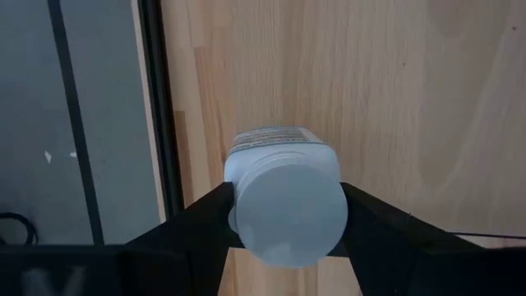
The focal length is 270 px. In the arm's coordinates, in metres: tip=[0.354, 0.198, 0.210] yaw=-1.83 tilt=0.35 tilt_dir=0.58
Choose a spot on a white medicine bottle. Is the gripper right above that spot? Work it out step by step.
White medicine bottle: at (283, 206)
Going straight down, the gripper lands at: (289, 197)
Offset right in the picture ≈ 0.002 m
Offset up in the picture ≈ 0.003 m
Picture right, in the arm's axes = (cos(yaw), sin(yaw)) = (cos(-1.83), sin(-1.83)) = (-0.256, -0.967)
Picture up, in the arm's axes = (-sin(yaw), cos(yaw)) = (0.967, -0.256)
Move = offset right × picture right + offset up × picture up = 0.002 × (-0.256, -0.967) + 0.003 × (0.967, -0.256) = (0.002, -0.003) m
Target = tip + move = (0.354, 0.198) + (0.002, -0.003) = (0.356, 0.195) m
Distance to move = √(0.002² + (-0.003)²) = 0.004 m
Lined up (within 0.02 m)? 0.004 < 0.02, so yes
